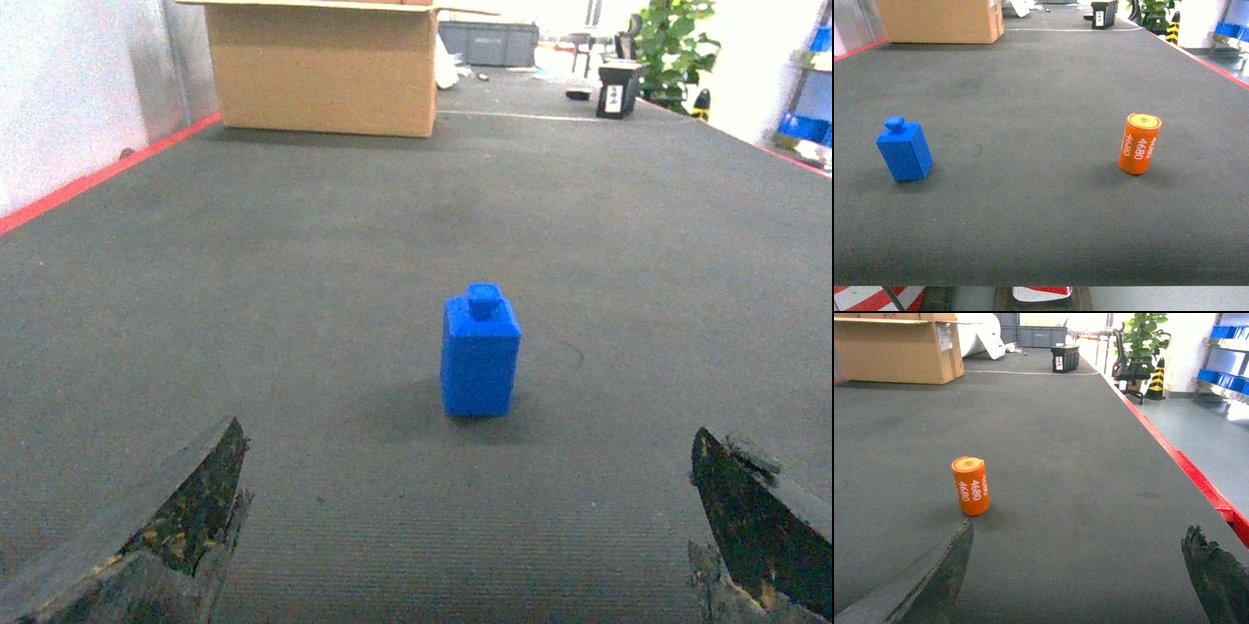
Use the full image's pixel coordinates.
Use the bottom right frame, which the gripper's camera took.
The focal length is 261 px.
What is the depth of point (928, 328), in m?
1.028
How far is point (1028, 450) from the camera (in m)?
0.597
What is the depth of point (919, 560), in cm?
7.7
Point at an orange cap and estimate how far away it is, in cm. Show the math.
Position in the image: (971, 486)
Edges: (966, 456), (976, 515)
Span in the image = √((976 - 966)² + (515 - 456)²) = 60 px
Real span ≈ 8.9 cm
Distance from the camera = focal length × real span / span in the image = 261 × 8.9 / 60 = 38.7 cm
